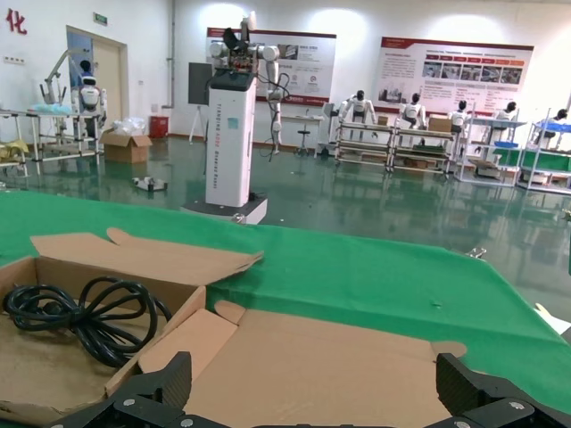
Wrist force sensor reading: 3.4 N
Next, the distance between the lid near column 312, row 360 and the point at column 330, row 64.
21.8 ft

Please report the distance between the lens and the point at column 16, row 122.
13.1 ft

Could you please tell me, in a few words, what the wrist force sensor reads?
3.4 N

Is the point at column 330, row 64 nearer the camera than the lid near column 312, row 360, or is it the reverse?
the lid near column 312, row 360

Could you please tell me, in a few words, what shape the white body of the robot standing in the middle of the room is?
A tall, upright rectangular box

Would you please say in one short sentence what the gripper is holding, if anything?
The gripper is not holding anything.

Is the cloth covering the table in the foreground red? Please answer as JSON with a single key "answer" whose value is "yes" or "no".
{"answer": "no"}

